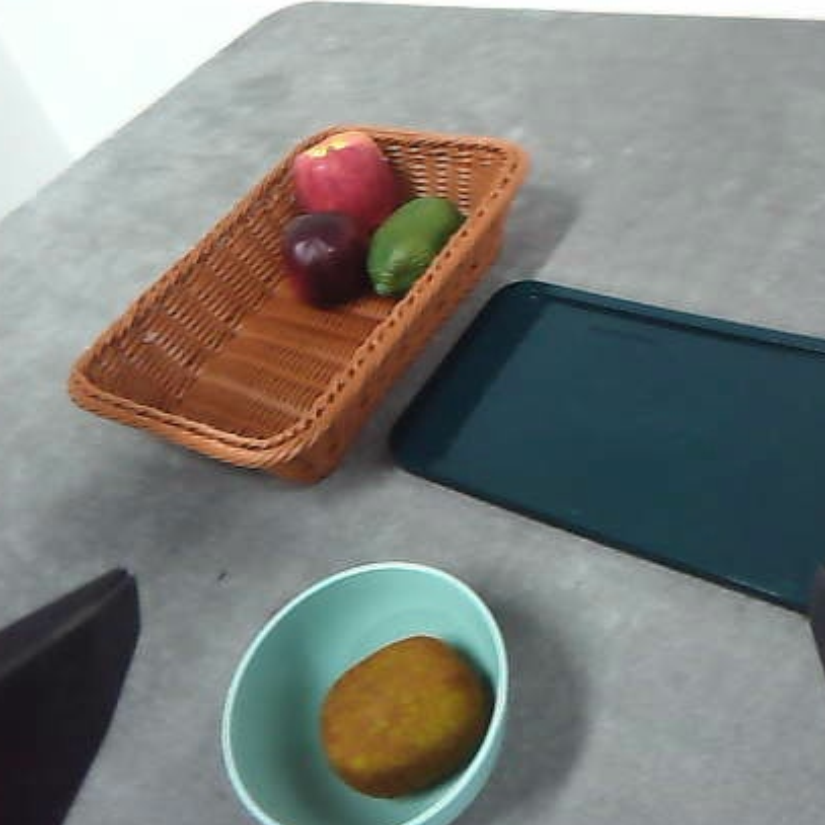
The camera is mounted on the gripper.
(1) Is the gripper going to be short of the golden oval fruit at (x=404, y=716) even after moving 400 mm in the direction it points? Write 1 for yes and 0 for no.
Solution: 0
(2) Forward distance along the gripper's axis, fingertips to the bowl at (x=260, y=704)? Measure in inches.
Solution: approximately 8.5 in
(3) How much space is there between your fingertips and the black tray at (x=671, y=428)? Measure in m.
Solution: approximately 0.381 m
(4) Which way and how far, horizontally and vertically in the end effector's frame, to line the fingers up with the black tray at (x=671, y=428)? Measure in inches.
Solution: 4.2 in to the right, 5.2 in down
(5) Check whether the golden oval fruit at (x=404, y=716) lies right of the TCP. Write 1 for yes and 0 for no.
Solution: 0
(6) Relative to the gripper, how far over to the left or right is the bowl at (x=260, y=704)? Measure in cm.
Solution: 9.3 cm to the left
